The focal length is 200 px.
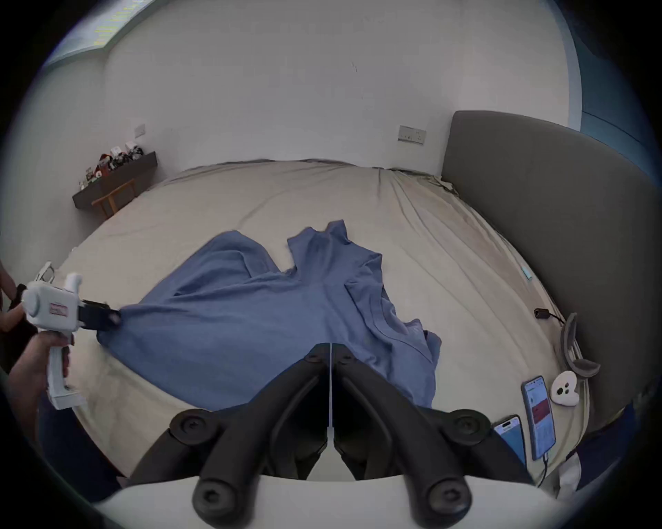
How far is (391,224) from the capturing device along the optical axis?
1.824 ft

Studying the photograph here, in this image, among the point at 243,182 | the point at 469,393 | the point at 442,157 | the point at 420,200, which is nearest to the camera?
the point at 469,393

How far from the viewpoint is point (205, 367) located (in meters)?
0.204

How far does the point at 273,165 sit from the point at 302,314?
1.070 m

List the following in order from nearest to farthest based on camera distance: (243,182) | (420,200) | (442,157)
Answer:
1. (420,200)
2. (243,182)
3. (442,157)

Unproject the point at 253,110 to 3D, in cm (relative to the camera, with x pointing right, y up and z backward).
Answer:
(-49.0, 99.0, -93.1)

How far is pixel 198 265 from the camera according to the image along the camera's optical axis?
0.365 metres

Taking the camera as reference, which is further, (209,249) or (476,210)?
(476,210)

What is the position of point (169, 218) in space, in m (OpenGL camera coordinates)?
(-0.601, 0.174, -0.556)

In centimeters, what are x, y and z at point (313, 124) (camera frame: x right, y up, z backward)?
(-10.6, 86.6, -100.5)

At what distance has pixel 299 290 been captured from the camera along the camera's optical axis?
335 mm

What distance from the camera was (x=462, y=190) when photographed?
861 mm

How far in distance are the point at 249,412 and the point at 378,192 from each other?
0.833 m

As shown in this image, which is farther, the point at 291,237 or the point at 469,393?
the point at 291,237

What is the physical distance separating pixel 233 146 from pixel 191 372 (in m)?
1.407

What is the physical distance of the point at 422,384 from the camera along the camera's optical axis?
0.206 m

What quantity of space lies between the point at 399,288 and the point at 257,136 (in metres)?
1.287

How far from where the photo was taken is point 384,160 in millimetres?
1126

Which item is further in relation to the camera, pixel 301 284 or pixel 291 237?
pixel 291 237

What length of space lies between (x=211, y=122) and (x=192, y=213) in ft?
3.098

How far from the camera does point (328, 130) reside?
1.026m

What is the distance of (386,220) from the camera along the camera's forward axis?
0.570m
